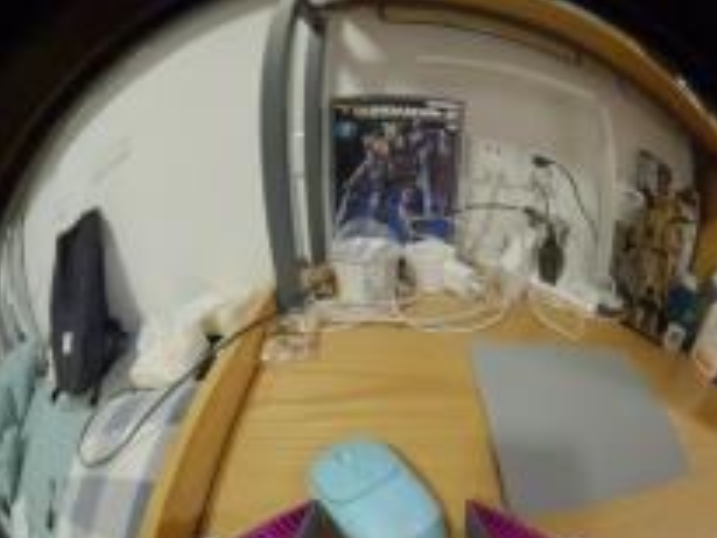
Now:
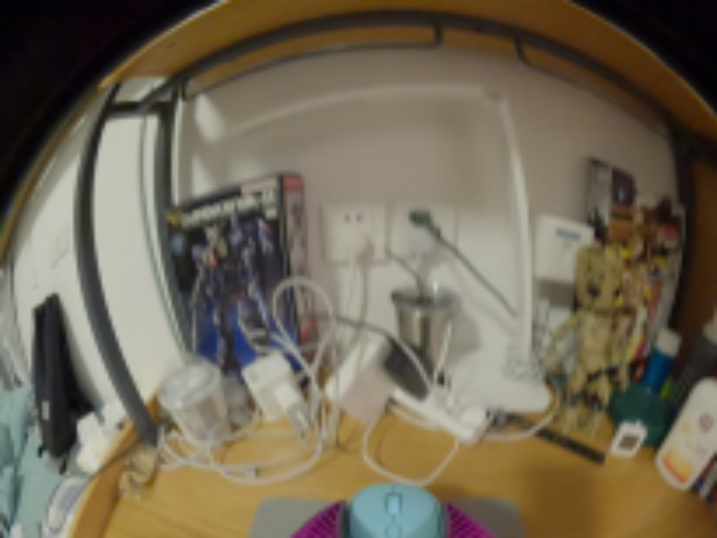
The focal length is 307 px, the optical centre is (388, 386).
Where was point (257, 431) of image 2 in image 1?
[423, 298]
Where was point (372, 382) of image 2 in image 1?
[526, 266]
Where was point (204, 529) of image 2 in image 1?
[418, 371]
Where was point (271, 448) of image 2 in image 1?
[447, 311]
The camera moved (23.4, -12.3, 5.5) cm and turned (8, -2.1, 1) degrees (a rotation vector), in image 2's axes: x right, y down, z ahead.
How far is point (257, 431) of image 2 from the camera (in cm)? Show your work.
In image 1: (423, 298)
Lens distortion: too large to triangulate
Estimated depth: about 37.2 cm
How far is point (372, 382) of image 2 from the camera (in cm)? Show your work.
In image 1: (526, 266)
Lens distortion: too large to triangulate
Estimated depth: about 34.9 cm
